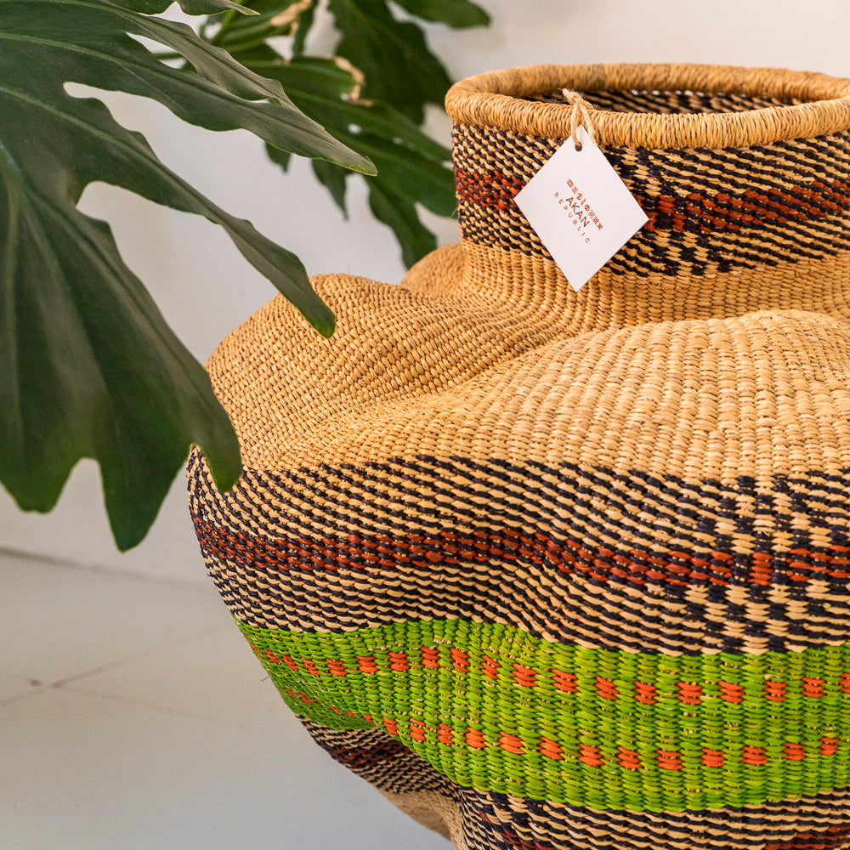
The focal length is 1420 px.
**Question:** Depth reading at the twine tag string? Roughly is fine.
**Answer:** It's about 66 cm away.

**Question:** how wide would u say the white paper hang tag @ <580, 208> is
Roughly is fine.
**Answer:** Around 5 cm, I'd say.

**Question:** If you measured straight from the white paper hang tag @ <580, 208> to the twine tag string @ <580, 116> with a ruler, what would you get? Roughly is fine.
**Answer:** approx 4 cm

